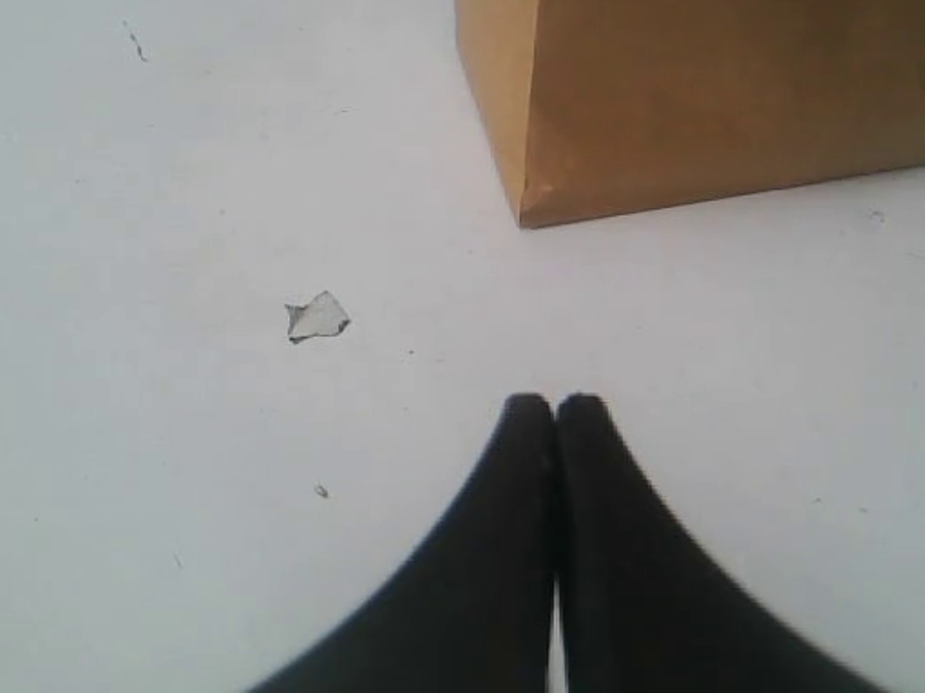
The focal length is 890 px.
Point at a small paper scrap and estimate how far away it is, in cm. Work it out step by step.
Position in the image: (321, 317)
Edges: (290, 321), (344, 311)
Apparent size = √((344 - 290)² + (321 - 311)²) = 55 px
Physical size ≈ 1.8 cm
Distance from the camera = focal length · physical size / apparent size = 890 · 1.8 / 55 = 29.1 cm
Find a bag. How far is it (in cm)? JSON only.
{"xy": [703, 13], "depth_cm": 29.8}
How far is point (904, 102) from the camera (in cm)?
35.0
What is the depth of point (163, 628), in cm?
22.6
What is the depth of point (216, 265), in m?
0.325
